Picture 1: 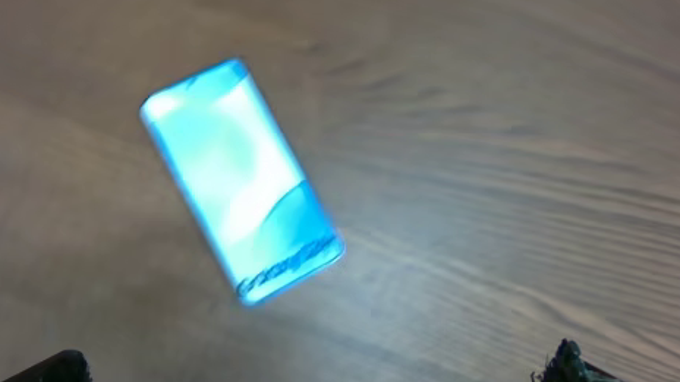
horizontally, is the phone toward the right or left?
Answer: Left.
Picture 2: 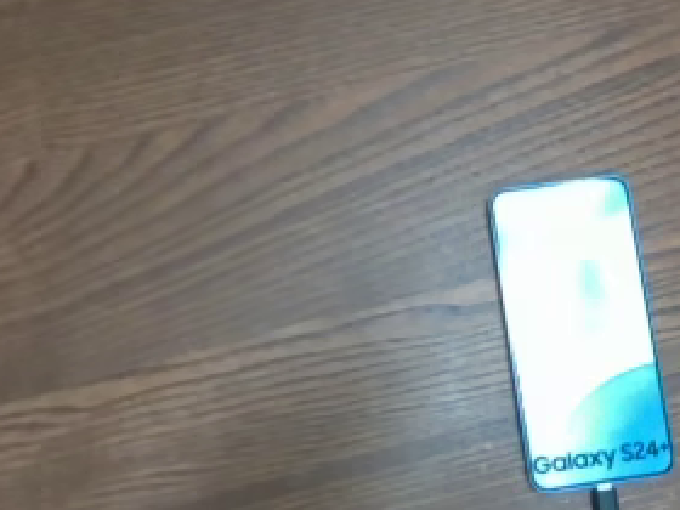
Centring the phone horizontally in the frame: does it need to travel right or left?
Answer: Left.
